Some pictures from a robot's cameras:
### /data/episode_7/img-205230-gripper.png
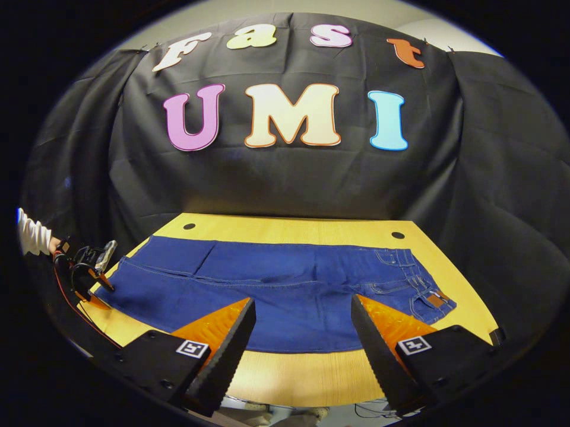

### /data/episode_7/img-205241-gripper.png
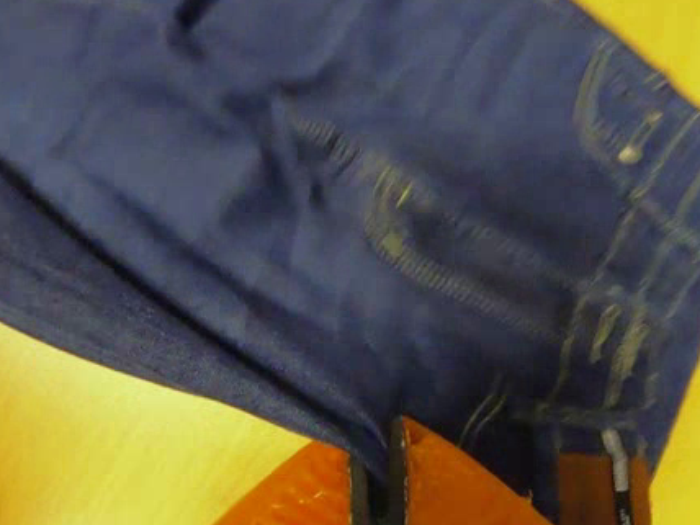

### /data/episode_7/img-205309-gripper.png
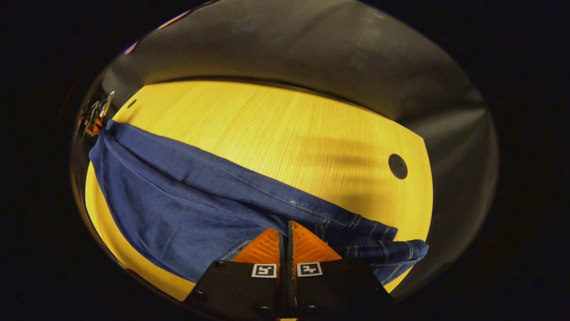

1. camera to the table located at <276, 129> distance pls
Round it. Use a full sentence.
Seen from the camera, the table located at <276, 129> lies at a depth of 21 cm.
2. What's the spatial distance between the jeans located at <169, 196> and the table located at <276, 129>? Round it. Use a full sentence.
Taking depth into account, the jeans located at <169, 196> and the table located at <276, 129> are 20 cm apart.
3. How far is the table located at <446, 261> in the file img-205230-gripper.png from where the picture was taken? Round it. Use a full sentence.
Relative to the camera, the table located at <446, 261> in the file img-205230-gripper.png sits at a depth of 44 cm.
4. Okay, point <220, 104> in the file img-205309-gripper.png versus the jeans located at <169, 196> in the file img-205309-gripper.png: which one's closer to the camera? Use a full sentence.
The nearer to the camera, of point <220, 104> in the file img-205309-gripper.png and the jeans located at <169, 196> in the file img-205309-gripper.png, is the jeans located at <169, 196> in the file img-205309-gripper.png.
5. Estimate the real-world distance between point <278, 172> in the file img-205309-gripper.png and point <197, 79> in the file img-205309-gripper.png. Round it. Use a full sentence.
Going straight from point <278, 172> in the file img-205309-gripper.png to point <197, 79> in the file img-205309-gripper.png covers 37 cm.
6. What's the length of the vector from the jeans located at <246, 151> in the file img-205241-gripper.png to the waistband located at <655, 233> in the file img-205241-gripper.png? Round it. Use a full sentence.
The distance from the jeans located at <246, 151> in the file img-205241-gripper.png to the waistband located at <655, 233> in the file img-205241-gripper.png is 21 cm.
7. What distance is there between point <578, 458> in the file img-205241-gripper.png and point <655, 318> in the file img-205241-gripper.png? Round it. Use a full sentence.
From point <578, 458> in the file img-205241-gripper.png to point <655, 318> in the file img-205241-gripper.png it is 9 cm.
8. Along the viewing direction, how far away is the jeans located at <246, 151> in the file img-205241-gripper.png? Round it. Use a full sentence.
The jeans located at <246, 151> in the file img-205241-gripper.png lies at roughly 22 cm from the camera.
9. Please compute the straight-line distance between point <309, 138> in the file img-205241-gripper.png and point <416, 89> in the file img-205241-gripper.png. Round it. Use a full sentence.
The segment joining point <309, 138> in the file img-205241-gripper.png and point <416, 89> in the file img-205241-gripper.png has a length of 6 cm.
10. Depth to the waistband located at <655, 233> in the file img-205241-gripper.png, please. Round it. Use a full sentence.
The distance from the camera to the waistband located at <655, 233> in the file img-205241-gripper.png comes out to 23 cm.
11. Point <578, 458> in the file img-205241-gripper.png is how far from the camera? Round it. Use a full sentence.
From where the picture was taken, point <578, 458> in the file img-205241-gripper.png is about 20 cm away.
